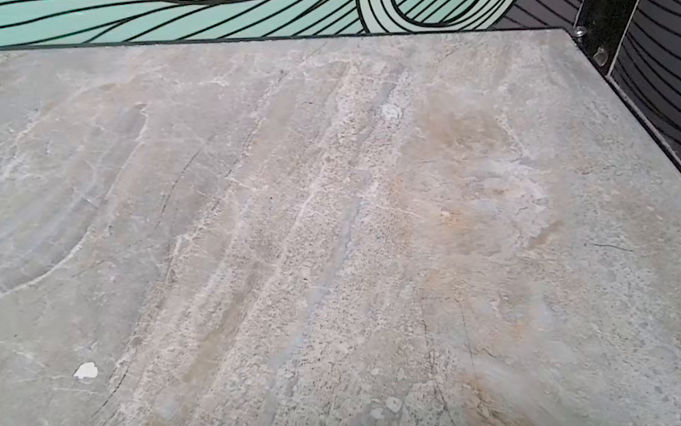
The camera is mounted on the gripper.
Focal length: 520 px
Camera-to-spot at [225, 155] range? Somewhere near 30.8 centimetres.
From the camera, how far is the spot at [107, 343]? Somewhere near 22.0 centimetres.
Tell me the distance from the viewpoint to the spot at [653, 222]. Maybe 27.3 centimetres.
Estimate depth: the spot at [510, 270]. Maybe 24.9 centimetres.
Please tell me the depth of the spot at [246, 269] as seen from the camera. Roughly 24.9 centimetres from the viewpoint.
